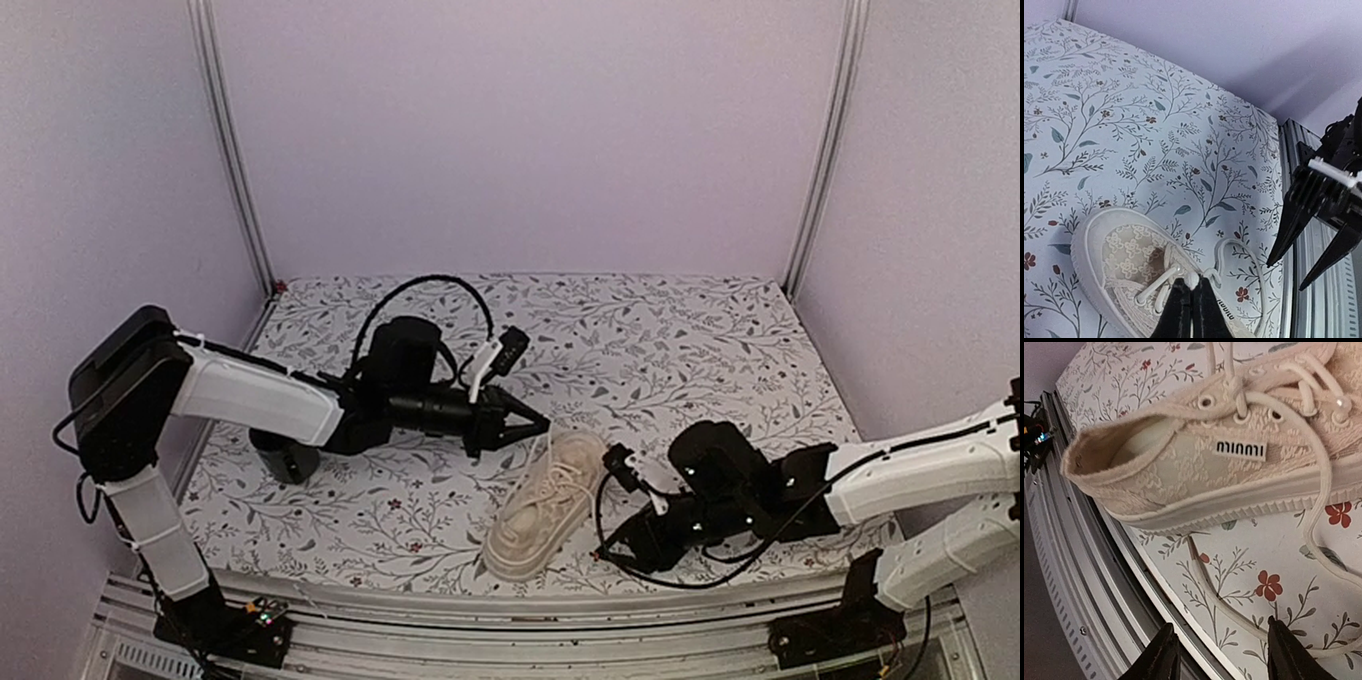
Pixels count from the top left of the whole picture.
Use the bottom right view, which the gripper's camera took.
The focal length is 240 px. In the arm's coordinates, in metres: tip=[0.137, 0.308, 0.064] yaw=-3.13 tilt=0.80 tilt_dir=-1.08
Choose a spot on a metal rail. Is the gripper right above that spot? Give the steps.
Metal rail: at (1071, 574)
Going straight down, the gripper lands at: (1260, 611)
Error right in the image ≈ -0.216 m
Error up in the image ≈ 0.017 m
Image right, in the arm's axes = (cos(yaw), sin(yaw)) = (cos(-3.13), sin(-3.13)) = (-1.000, -0.012)
Image up, in the arm's axes = (-sin(yaw), cos(yaw)) = (0.012, -1.000)
Move = error right × image right + error up × image up = -0.216 × (-1.000, -0.012) + 0.017 × (0.012, -1.000) = (0.216, -0.014) m
Goal = tip + move = (0.137, 0.308) + (0.216, -0.014) = (0.353, 0.294) m
Distance to move = √(0.216² + (-0.014)²) = 0.216 m
Lined up (within 0.02 m)? 0.216 ≥ 0.02, so no
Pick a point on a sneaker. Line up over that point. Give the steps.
Sneaker: at (1275, 447)
Going straight down, the gripper lands at: (1260, 611)
Error right in the image ≈ 0.026 m
Error up in the image ≈ 0.081 m
Image right, in the arm's axes = (cos(yaw), sin(yaw)) = (cos(-3.13), sin(-3.13)) = (-1.000, -0.012)
Image up, in the arm's axes = (-sin(yaw), cos(yaw)) = (0.012, -1.000)
Move = error right × image right + error up × image up = 0.026 × (-1.000, -0.012) + 0.081 × (0.012, -1.000) = (-0.025, -0.081) m
Goal = tip + move = (0.137, 0.308) + (-0.025, -0.081) = (0.112, 0.227) m
Distance to move = √((-0.025)² + (-0.081)²) = 0.085 m
Lined up to begin with (within 0.02 m)? 0.085 ≥ 0.02, so no
